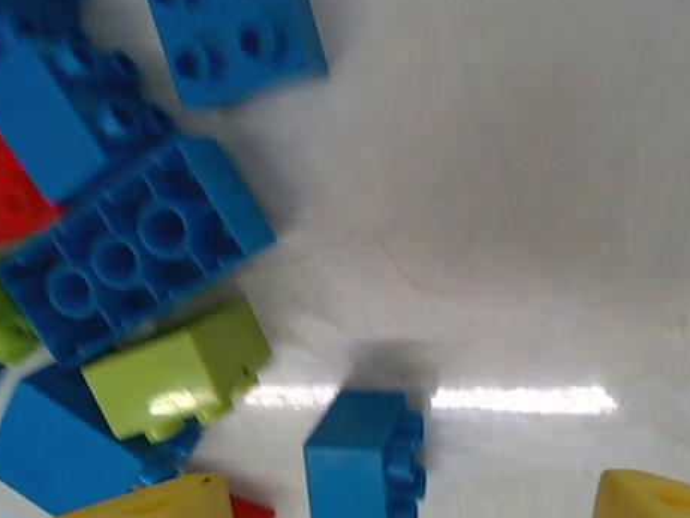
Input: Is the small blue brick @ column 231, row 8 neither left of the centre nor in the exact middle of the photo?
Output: no
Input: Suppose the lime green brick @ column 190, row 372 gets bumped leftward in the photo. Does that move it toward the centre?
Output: no
